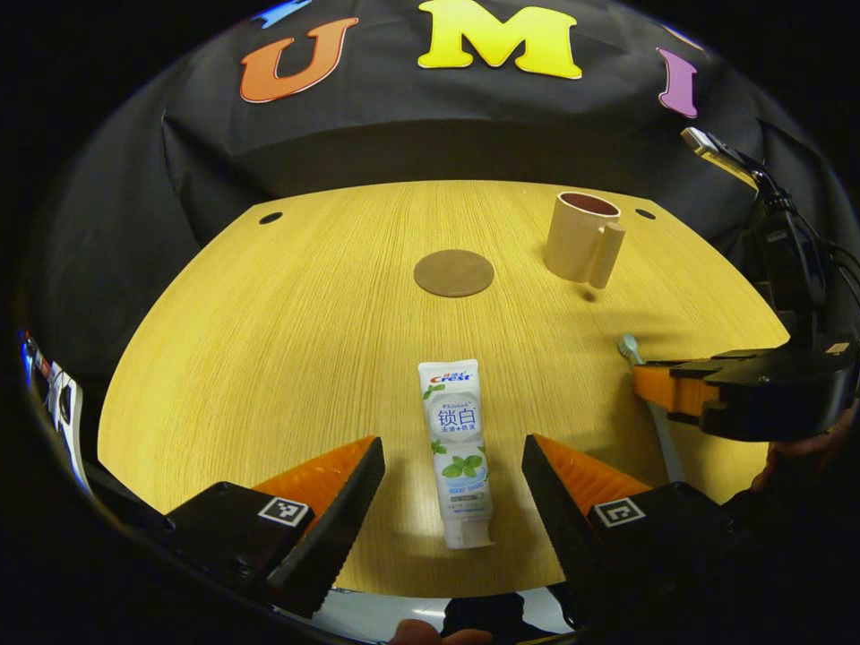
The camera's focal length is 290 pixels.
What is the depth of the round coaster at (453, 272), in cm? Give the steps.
Physical size: about 8.8 cm
Opposite edges: (413, 273), (494, 273)
Apparent size = 494 - 413 = 81 px
Depth = focal length * physical size / apparent size = 290 * 8.8 / 81 = 31.5 cm
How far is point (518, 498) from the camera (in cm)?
15.3
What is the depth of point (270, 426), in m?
0.17
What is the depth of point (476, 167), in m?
0.52
